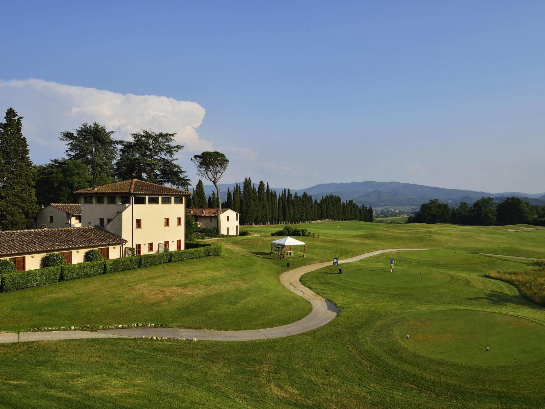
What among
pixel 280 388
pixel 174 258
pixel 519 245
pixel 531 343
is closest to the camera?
pixel 280 388

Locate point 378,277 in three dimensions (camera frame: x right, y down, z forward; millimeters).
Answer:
(11276, 7738, 35970)

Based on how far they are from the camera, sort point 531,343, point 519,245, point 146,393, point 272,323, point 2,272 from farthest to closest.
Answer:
point 519,245, point 2,272, point 272,323, point 531,343, point 146,393

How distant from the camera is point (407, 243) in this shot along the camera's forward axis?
234 ft

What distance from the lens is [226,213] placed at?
73.6 meters

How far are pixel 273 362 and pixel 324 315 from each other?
374 inches

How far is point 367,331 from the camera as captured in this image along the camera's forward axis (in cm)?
2017

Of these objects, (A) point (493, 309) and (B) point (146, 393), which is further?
(A) point (493, 309)

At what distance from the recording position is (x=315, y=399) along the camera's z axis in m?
12.7

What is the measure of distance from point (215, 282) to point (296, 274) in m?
11.3

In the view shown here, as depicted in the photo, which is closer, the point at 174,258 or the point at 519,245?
the point at 174,258

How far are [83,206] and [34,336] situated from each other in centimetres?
2825

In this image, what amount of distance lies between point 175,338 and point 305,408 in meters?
10.3

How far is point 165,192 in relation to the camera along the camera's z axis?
44345 mm

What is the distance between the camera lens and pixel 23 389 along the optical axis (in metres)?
10.6

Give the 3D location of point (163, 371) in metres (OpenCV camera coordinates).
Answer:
(-4.43, 6.81, 14.09)

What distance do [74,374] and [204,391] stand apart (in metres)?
4.79

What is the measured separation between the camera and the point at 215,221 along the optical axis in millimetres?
73903

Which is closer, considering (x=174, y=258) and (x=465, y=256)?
(x=174, y=258)

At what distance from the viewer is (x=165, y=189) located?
44852mm

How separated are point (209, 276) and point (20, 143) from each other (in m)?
33.2

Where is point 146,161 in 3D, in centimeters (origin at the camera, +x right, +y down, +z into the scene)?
(-2784, -950, 7664)

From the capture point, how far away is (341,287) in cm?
3337
